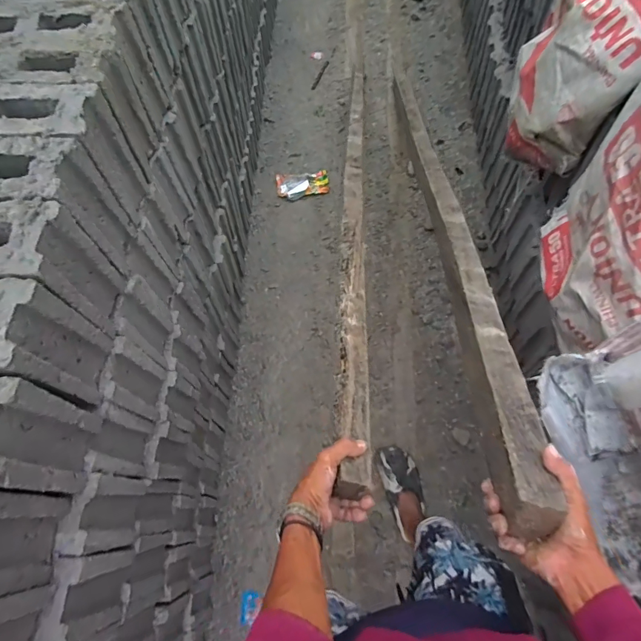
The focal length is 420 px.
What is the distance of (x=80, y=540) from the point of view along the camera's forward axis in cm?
52.8

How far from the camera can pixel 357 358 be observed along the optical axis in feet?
2.30

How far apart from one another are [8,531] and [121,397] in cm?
21.5

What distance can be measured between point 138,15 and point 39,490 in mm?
741

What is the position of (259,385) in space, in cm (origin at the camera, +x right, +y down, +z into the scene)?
(-21.0, 22.3, 144.0)

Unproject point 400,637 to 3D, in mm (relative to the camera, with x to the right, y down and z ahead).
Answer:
(71, 279, 370)

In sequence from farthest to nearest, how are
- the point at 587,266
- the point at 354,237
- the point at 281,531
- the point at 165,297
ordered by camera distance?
the point at 354,237 > the point at 165,297 > the point at 587,266 > the point at 281,531

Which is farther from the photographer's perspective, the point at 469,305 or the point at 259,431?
the point at 259,431

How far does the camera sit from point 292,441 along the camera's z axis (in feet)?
4.51

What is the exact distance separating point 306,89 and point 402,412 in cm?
165.3

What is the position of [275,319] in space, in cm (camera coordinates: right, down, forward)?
(-16.3, -0.3, 154.0)

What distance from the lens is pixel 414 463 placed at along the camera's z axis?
1.31m

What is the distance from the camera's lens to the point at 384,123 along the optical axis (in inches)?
76.43

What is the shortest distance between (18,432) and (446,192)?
96.8cm

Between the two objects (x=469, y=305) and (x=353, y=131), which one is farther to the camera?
(x=353, y=131)

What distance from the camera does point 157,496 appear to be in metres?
0.82

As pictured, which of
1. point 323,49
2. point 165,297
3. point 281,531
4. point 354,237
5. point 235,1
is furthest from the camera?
point 323,49

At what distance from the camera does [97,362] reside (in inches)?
23.35

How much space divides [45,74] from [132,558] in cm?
74.7

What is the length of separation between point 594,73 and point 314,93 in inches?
62.72

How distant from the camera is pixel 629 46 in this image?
648 mm

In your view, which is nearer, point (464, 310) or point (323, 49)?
point (464, 310)

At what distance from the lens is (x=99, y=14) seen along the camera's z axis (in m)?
0.65
